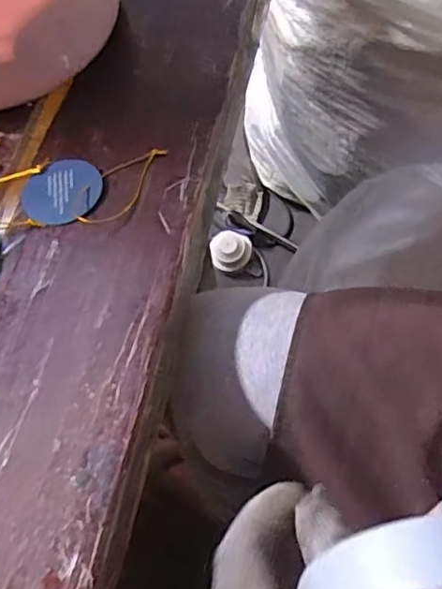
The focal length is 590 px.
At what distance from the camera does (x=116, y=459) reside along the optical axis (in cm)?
32.2

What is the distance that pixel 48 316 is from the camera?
1.177 feet

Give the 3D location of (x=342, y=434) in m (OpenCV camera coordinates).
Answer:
(0.075, 0.087, 0.373)

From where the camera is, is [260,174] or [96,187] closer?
[96,187]

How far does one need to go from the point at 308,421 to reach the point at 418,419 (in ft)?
0.221

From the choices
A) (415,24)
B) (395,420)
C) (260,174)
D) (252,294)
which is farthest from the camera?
(260,174)

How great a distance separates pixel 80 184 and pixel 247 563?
0.254 meters

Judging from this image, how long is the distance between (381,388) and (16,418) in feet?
0.706

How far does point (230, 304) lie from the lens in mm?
421

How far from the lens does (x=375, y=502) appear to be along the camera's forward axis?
14.92 inches

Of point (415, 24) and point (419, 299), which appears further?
point (415, 24)

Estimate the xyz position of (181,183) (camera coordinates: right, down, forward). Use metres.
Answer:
(-0.026, -0.074, 0.387)

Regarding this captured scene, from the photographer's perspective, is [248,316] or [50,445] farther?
[248,316]

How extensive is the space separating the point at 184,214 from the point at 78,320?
3.68 inches

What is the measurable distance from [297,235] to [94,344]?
0.889 meters

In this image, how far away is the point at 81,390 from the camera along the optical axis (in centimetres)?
33.7

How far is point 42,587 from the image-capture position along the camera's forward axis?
30.1 centimetres

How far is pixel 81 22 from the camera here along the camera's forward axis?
39.7cm

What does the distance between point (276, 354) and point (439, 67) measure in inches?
15.21

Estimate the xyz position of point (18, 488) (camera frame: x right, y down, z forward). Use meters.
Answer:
(-0.106, 0.101, 0.320)

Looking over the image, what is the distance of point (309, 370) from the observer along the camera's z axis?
1.220 feet

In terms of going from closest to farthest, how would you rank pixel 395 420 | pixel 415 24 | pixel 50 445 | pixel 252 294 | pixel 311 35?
pixel 50 445, pixel 395 420, pixel 252 294, pixel 415 24, pixel 311 35

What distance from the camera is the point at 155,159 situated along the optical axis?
39.5 cm
